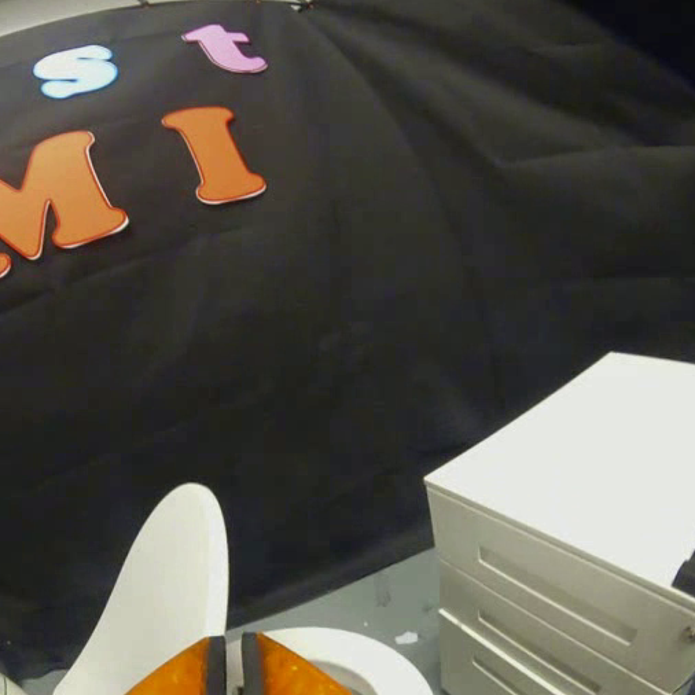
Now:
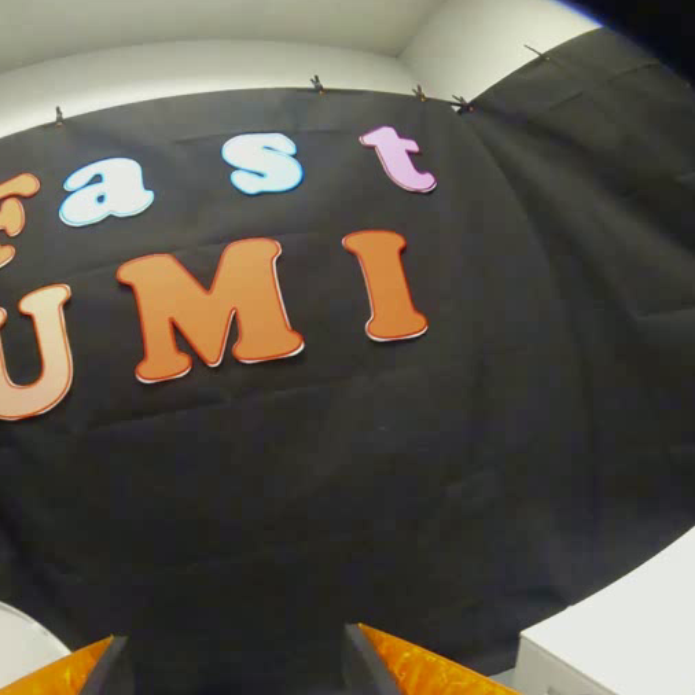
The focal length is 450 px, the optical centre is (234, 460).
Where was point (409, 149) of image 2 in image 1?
[237, 39]
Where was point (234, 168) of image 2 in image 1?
[45, 80]
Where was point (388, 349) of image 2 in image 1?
[225, 211]
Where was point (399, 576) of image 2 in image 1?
[289, 452]
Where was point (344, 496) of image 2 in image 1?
[204, 373]
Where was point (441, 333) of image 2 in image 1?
[283, 190]
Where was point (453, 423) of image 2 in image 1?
[311, 280]
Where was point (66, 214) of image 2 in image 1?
out of view
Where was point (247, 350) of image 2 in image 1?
[68, 236]
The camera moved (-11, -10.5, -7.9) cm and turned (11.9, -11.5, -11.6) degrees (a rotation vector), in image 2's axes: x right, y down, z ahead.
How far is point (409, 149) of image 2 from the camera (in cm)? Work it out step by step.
Same point in image 1: (237, 39)
Lens distortion: too large to triangulate
Depth ≈ 95.5 cm
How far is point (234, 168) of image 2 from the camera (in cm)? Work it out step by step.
Same point in image 1: (45, 80)
Lens distortion: too large to triangulate
Depth ≈ 92.4 cm
